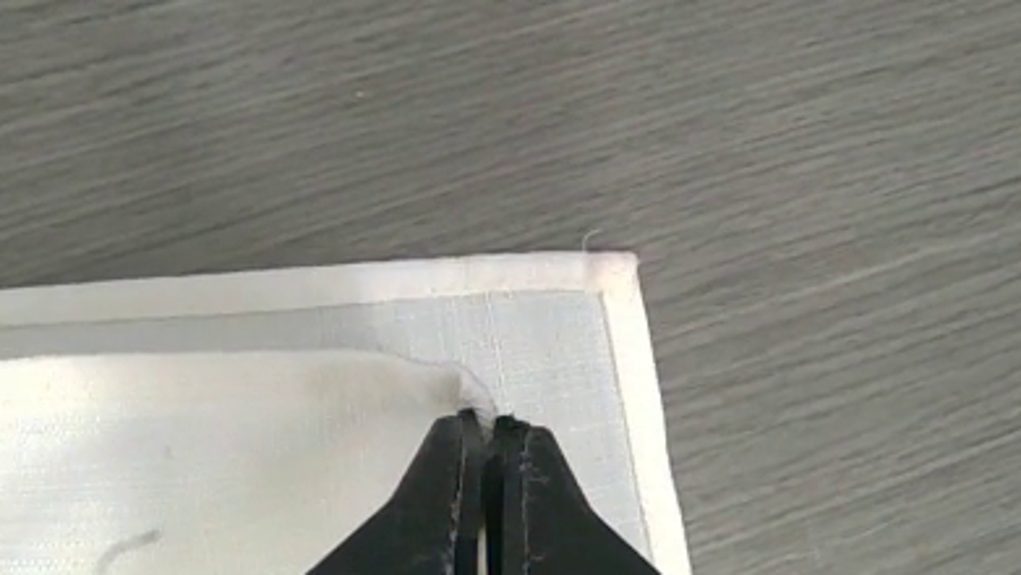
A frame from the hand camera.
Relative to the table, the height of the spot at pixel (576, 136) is 0.0 centimeters.
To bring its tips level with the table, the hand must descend 8.1 centimeters.
